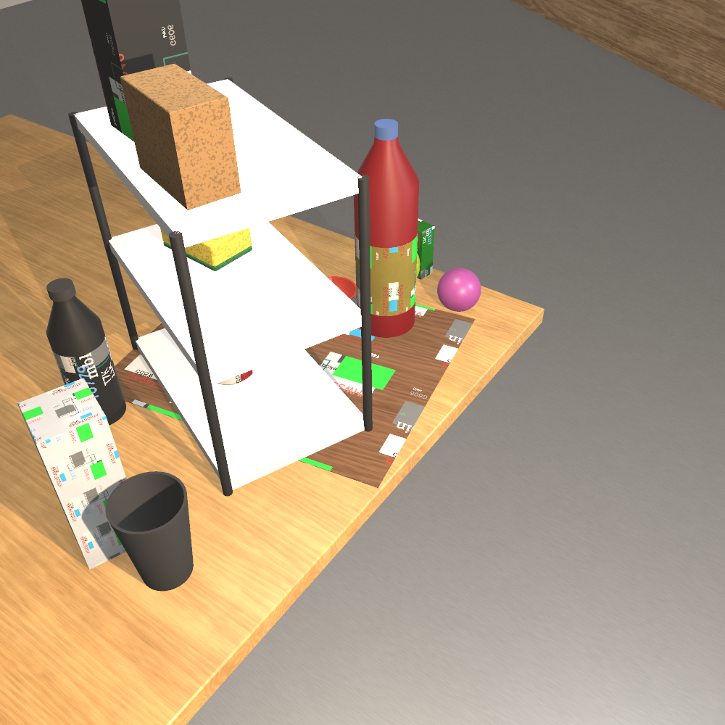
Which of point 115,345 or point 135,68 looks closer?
point 135,68

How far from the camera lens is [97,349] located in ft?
3.056

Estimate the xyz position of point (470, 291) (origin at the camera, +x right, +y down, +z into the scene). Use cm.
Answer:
(16.1, -10.6, 113.3)

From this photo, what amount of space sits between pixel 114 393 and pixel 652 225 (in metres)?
2.296

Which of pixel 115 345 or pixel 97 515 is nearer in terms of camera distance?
pixel 97 515

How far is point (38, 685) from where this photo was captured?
73.3 centimetres

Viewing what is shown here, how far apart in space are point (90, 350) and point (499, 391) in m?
1.372

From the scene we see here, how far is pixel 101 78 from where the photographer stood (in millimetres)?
828

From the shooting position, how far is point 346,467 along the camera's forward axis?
937 millimetres

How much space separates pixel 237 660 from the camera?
767 mm

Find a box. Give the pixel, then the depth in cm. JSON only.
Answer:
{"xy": [78, 463], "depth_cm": 74.3}

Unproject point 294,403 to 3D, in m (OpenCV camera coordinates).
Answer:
(-0.089, 0.054, 1.003)

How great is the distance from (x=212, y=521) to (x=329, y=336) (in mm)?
254

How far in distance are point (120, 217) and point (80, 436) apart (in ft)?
2.616

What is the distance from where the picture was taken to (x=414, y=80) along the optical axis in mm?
3884

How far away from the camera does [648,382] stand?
211.1 centimetres

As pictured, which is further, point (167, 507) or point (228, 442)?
point (228, 442)

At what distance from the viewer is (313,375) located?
41.15 inches
